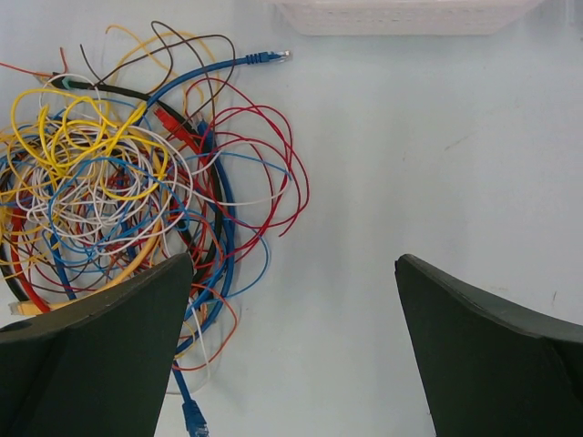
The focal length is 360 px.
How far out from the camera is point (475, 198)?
12.49 inches

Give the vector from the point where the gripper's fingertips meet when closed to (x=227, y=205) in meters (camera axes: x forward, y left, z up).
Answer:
(0.156, 0.057, 0.030)

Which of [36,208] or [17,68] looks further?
[17,68]

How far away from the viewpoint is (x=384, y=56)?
33.9 cm

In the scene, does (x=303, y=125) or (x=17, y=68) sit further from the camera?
(x=17, y=68)

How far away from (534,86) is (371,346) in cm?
27.8

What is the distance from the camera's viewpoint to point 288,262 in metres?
0.33

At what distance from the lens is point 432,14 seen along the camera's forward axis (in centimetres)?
27.5

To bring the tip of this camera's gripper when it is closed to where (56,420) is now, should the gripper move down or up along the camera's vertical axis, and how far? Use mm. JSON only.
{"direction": "down", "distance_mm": 22}

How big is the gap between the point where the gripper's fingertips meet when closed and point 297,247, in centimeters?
18.2

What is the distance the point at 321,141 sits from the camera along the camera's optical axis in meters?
0.34

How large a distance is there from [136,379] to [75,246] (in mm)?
279

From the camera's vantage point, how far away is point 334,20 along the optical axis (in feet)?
0.99

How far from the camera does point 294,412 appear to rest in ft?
1.04

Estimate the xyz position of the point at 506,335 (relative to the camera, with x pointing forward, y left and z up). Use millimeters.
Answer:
(72, -43, -23)

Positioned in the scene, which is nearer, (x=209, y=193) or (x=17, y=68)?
(x=209, y=193)

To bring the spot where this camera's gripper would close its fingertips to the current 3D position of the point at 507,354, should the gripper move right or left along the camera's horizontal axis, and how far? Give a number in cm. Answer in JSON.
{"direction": "right", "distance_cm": 4.4}

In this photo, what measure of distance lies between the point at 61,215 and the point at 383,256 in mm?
301

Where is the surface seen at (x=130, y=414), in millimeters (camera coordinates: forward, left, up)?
(96, 45, -53)

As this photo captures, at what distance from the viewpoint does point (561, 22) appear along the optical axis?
0.32 metres

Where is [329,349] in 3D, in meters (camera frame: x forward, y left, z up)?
(0.319, -0.030, -0.115)

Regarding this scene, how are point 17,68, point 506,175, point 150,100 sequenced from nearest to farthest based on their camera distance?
point 506,175 < point 150,100 < point 17,68

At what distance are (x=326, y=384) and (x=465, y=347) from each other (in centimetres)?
25.5

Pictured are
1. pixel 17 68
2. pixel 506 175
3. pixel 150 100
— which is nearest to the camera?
pixel 506 175

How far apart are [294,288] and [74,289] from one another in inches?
8.39

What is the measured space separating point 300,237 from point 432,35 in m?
0.23

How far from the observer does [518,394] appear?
0.07 metres
